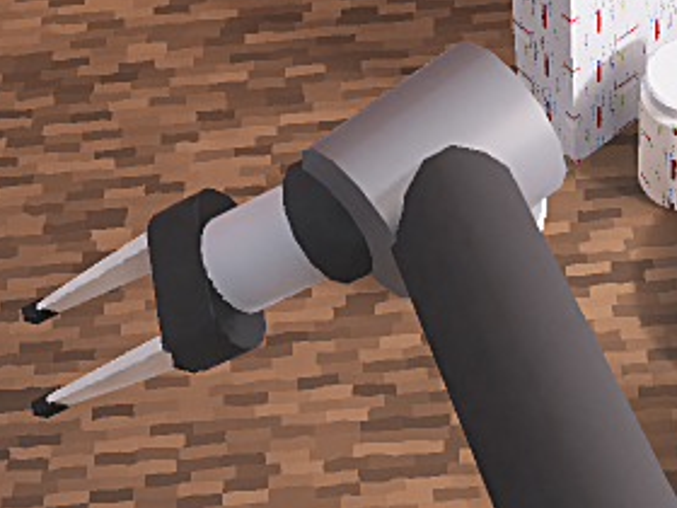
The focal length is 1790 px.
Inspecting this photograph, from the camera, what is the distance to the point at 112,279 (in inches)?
40.13

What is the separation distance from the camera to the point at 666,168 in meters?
1.206

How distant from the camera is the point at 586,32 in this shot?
1.163 metres

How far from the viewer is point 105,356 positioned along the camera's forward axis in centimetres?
124.6

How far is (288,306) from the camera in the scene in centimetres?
124.9

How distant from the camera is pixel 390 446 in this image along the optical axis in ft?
3.882

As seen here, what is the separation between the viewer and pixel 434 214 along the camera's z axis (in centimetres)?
83.0

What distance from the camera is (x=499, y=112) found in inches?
34.10
